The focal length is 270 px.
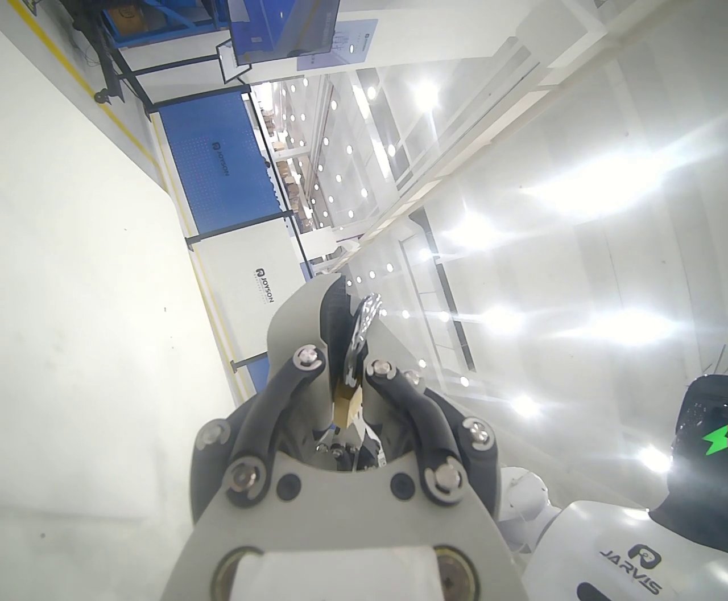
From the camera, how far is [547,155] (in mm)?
3656

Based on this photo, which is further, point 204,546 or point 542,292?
point 542,292

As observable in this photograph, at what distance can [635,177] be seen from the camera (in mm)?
3011

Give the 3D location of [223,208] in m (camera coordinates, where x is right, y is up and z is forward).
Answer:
(-1.414, 0.994, 2.924)

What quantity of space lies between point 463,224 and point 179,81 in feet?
14.419

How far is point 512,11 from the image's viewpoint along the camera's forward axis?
2785mm

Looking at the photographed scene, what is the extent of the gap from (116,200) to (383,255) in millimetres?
6329

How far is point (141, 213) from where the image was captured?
1.441ft

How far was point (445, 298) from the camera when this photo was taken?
5.418m

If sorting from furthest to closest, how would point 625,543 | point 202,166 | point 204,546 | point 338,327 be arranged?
1. point 202,166
2. point 625,543
3. point 338,327
4. point 204,546

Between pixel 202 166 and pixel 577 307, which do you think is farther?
pixel 577 307

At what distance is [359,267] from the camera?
7252mm

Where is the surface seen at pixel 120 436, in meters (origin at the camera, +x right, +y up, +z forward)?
(-0.220, -0.130, 0.243)

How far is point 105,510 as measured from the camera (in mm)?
196

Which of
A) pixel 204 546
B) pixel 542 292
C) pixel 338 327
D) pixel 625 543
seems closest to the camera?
pixel 204 546

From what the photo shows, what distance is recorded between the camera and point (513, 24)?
2986 millimetres

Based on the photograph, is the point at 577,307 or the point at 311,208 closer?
the point at 577,307

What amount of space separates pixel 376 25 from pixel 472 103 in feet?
6.528

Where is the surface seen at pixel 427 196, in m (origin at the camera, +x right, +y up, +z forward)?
(1.380, 1.923, 5.014)

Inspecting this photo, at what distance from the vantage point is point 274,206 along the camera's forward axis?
10.001 ft

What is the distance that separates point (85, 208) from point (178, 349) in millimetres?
237

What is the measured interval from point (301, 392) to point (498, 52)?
16.996 feet

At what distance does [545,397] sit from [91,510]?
547.9 centimetres
